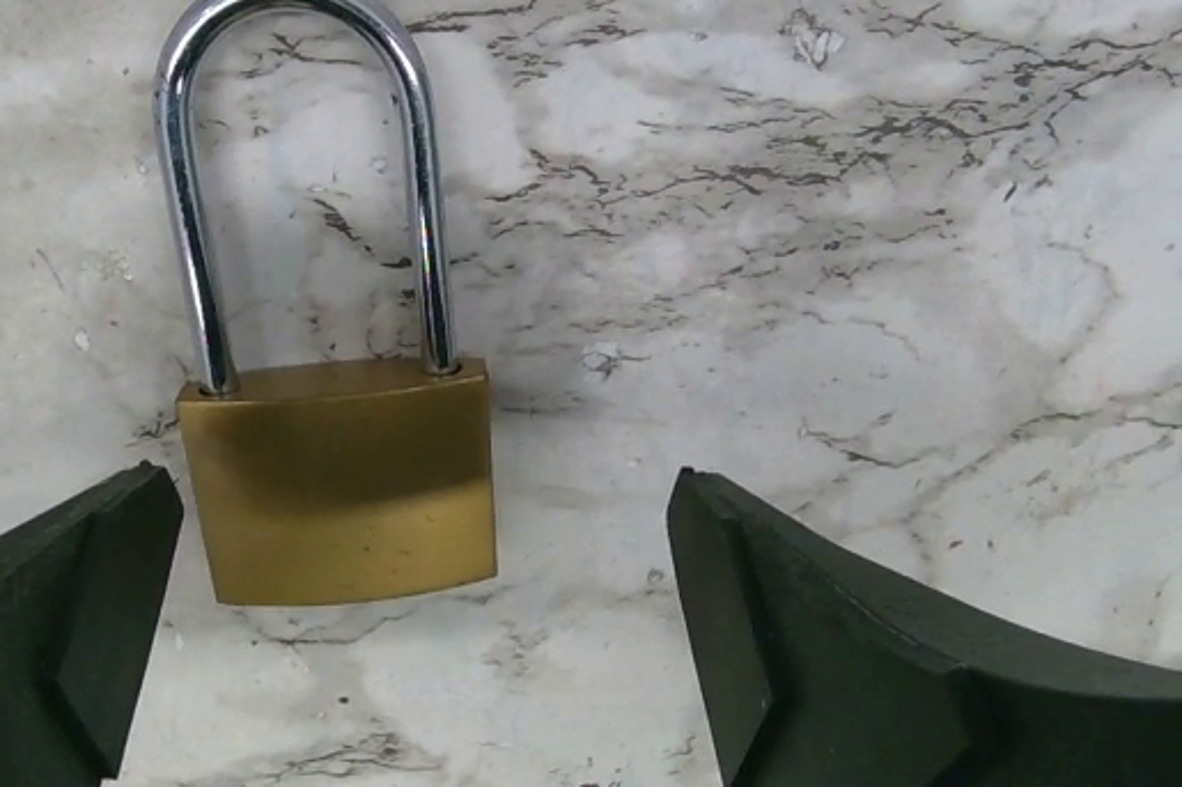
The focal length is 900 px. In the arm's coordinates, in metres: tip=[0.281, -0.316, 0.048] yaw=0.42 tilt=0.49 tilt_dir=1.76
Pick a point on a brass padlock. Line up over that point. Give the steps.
Brass padlock: at (340, 476)
Going straight down, the gripper lands at: (413, 440)
Gap right in the picture ≈ -0.014 m
Gap up in the picture ≈ -0.006 m
Picture right, in the arm's axes = (cos(yaw), sin(yaw)) = (cos(0.42), sin(0.42)) = (0.913, 0.408)
Picture up, in the arm's axes = (-sin(yaw), cos(yaw)) = (-0.408, 0.913)
Move = gap right × picture right + gap up × picture up = -0.014 × (0.913, 0.408) + (-0.006) × (-0.408, 0.913) = (-0.010, -0.011) m
Target = tip + move = (0.281, -0.316) + (-0.010, -0.011) = (0.271, -0.327) m
Distance to move = √((-0.010)² + (-0.011)²) = 0.015 m
Lined up already (within 0.02 m)? 0.015 < 0.02, so yes
